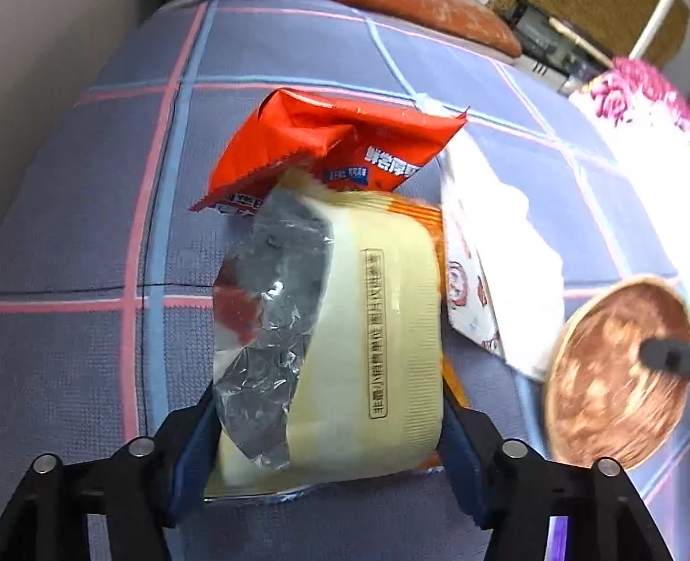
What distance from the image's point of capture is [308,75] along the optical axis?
22.4cm

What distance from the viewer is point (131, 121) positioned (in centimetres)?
16.8

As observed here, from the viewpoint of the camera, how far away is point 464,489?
0.236ft

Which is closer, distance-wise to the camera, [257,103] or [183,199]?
[183,199]

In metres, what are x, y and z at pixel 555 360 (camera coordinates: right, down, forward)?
(0.108, 0.039, 0.152)

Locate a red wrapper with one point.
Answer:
[336, 148]

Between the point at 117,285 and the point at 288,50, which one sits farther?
the point at 288,50

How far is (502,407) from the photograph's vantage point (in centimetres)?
14.6

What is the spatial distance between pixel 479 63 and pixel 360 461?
421 millimetres

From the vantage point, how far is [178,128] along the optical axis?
0.17m

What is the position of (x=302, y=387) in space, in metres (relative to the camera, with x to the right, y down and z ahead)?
(-0.010, 0.025, 0.081)

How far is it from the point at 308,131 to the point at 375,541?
0.482ft

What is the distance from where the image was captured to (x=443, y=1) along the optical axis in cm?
76.7

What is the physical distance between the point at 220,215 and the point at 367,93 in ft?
0.49

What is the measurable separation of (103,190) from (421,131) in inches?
6.01

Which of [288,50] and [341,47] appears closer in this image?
[288,50]

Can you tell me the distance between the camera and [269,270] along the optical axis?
0.09 meters

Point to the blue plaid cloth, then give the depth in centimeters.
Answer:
(68, 354), 10.7 centimeters

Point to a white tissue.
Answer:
(501, 240)

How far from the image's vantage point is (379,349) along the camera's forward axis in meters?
0.09
